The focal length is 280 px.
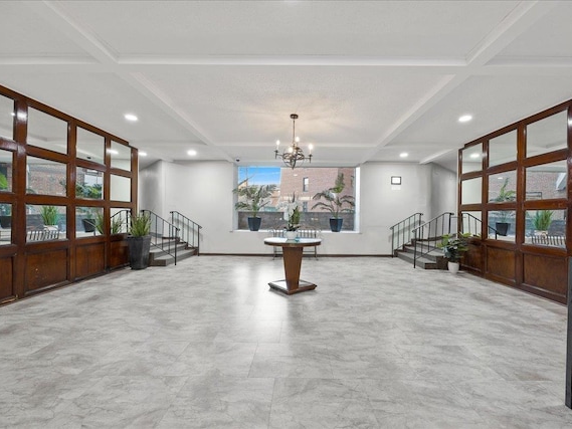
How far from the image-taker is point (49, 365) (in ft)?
7.88

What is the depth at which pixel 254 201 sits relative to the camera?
8.96 m

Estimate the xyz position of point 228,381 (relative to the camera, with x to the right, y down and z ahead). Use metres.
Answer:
(-0.43, 1.25, 2.13)

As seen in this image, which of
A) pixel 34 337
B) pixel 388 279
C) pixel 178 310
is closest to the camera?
pixel 34 337

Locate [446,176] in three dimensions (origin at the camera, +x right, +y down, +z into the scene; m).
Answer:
(5.37, -1.27, 9.16)

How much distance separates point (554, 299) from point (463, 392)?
359 centimetres

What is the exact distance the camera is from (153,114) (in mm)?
4985

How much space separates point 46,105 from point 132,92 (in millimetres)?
1797

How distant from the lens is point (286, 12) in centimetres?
250

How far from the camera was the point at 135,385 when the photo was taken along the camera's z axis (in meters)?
2.09

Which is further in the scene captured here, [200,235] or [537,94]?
[200,235]

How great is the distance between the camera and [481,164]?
632 centimetres

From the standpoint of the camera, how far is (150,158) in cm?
892

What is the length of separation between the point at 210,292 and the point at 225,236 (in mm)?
4468

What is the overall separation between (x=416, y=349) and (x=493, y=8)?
10.2 feet

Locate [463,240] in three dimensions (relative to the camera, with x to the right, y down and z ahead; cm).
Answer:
(410, 60, 631)

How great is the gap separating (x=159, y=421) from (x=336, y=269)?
17.6ft

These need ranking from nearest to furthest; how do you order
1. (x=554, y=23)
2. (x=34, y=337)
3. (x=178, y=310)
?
1. (x=554, y=23)
2. (x=34, y=337)
3. (x=178, y=310)

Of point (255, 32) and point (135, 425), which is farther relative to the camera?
point (255, 32)

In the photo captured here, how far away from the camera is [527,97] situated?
3974mm

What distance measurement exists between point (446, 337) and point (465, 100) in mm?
3415

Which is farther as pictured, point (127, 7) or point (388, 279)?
point (388, 279)

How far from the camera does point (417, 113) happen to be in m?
4.41
